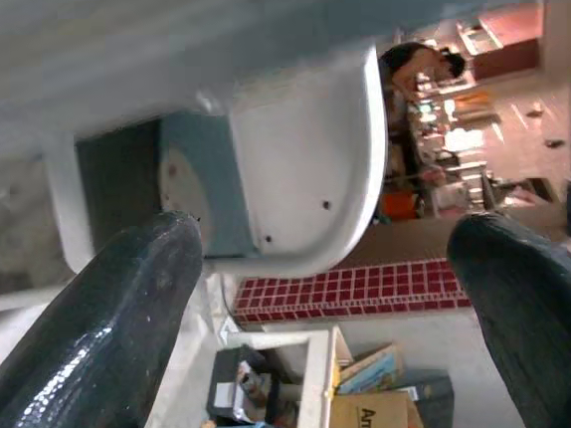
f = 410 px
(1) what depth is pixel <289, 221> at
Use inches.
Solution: 15.8 inches
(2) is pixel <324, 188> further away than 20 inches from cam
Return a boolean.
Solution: false
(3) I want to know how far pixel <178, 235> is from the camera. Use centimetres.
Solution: 8.7 centimetres
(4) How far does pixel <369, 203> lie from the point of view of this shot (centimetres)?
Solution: 32.7 centimetres
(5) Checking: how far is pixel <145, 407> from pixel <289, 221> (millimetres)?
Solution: 329 millimetres
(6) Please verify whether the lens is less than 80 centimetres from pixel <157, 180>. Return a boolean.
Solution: true
